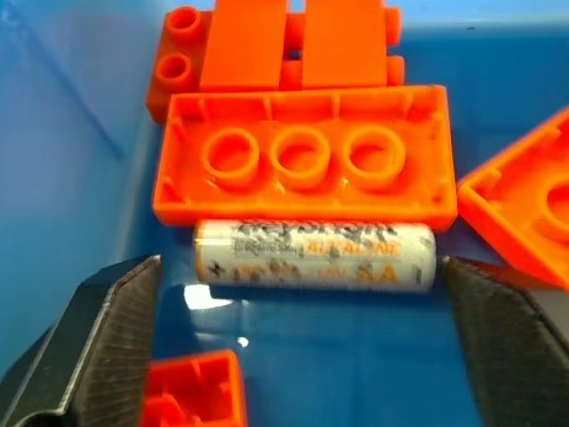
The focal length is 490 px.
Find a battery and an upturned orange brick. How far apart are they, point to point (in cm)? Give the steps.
Battery: pixel (312, 254), depth ≈ 10.4 cm
Upturned orange brick: pixel (302, 171), depth ≈ 11.1 cm
Gap across the image ≈ 1.9 cm
Depth gap = 11.1 − 10.4 = 0.7 cm
Straight-line distance = √(gap across the image² + depth gap²) = √(1.9² + 0.7²) = 2.0 cm
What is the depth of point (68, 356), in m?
0.066
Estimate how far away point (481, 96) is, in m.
0.125
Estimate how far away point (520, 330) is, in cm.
7.3
